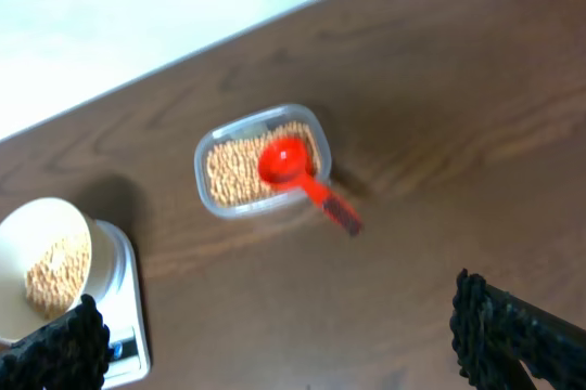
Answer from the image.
1. What's the distance from the claw tips to the scale at (119, 307)?
[A] 41.8 cm [B] 132.7 cm [C] 74.5 cm [D] 236.5 cm
A
2. Sideways move to line up with the scoop at (283, 161), please. In centimeters, please.
Right 1.8 cm.
3. What distance is the scoop at (283, 161) from the camera at?
[A] 42.7 cm [B] 27.0 cm [C] 67.3 cm [D] 106.2 cm
A
